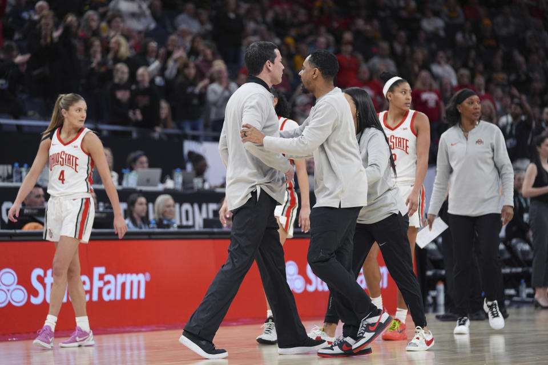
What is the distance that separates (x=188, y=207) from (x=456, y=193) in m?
8.16

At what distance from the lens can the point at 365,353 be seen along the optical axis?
9.62m

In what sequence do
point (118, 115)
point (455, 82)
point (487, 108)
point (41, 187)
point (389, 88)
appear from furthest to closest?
point (455, 82), point (118, 115), point (41, 187), point (487, 108), point (389, 88)

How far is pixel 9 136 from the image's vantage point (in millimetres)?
19953

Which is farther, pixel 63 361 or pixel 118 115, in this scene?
pixel 118 115

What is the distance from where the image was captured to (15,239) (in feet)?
44.8

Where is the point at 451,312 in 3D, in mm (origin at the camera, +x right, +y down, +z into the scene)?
(2018, 1485, 16359)

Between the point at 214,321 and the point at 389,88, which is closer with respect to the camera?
the point at 214,321

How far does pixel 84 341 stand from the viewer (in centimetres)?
1151

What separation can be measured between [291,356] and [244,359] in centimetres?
37

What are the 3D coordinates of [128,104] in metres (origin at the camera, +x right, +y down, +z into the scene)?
(-2.31, -1.25, 22.89)

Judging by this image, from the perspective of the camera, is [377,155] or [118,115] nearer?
[377,155]

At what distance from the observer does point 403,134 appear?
12102 mm

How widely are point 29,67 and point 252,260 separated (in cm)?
1336

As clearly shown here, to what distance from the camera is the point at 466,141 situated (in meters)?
13.4

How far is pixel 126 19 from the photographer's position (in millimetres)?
27203

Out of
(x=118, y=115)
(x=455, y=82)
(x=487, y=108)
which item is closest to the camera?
(x=487, y=108)

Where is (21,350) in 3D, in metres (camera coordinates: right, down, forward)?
(-1.95, 1.29, 11.06)

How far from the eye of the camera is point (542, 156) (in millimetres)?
18594

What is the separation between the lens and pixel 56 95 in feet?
72.8

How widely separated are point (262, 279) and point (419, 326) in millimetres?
1177

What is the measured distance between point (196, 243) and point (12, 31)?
1061 cm

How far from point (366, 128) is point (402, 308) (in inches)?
92.6
